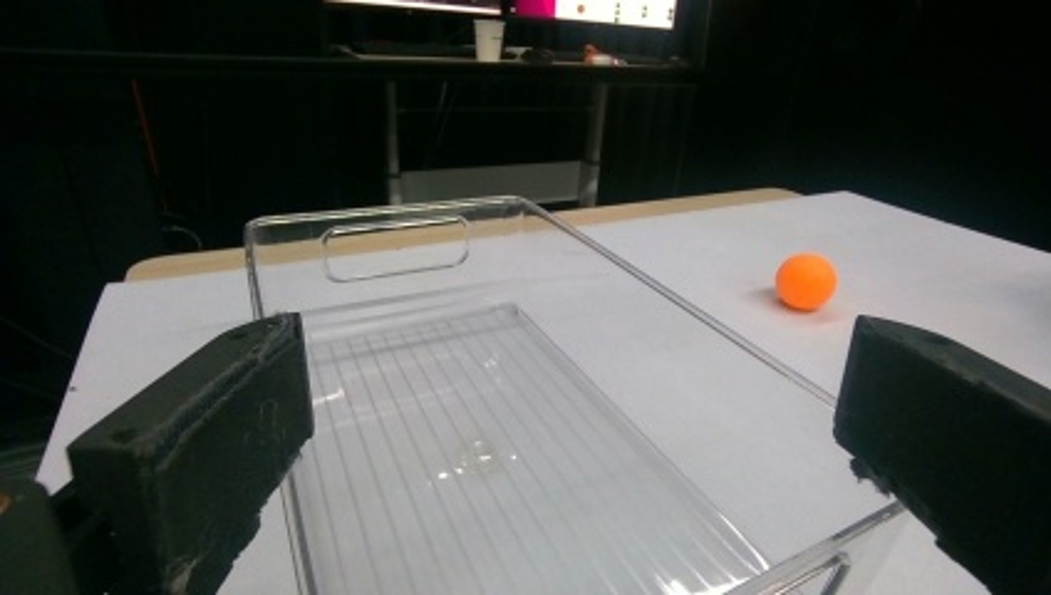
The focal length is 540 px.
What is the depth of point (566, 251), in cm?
29.7
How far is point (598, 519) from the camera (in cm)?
22.0
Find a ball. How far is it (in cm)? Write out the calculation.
Position in the image: (804, 283)
Opposite edges: (806, 254), (806, 313)
Size in pixels = 313 − 254 = 59 px
Real size ≈ 4.3 cm
Distance = focal length × real size ÷ size in pixels = 540 × 4.3 ÷ 59 = 39.4 cm
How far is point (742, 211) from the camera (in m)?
0.600
